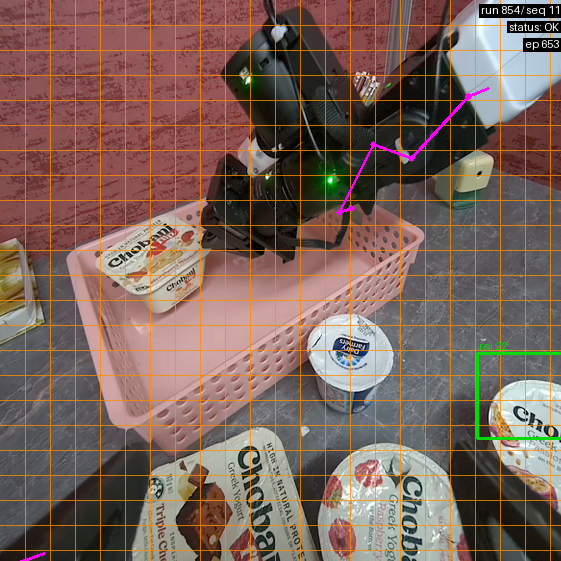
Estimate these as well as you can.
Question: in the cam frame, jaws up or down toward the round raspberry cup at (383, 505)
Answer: down

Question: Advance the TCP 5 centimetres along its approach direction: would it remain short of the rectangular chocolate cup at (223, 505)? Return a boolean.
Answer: true

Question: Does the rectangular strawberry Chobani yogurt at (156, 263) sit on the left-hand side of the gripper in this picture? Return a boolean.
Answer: true

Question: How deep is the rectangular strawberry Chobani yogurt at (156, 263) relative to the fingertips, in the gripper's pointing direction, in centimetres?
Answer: 27.7 centimetres

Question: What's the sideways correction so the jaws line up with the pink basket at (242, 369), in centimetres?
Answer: left 5.1 centimetres

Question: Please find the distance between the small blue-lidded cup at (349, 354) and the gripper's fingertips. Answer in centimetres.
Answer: 19.0 centimetres

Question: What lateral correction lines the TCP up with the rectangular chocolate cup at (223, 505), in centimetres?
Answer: left 5.3 centimetres

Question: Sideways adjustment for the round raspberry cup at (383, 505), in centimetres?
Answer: right 5.5 centimetres

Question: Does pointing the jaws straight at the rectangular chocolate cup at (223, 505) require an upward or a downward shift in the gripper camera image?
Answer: down

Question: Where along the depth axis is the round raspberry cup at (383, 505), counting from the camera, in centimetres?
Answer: 20.8 centimetres

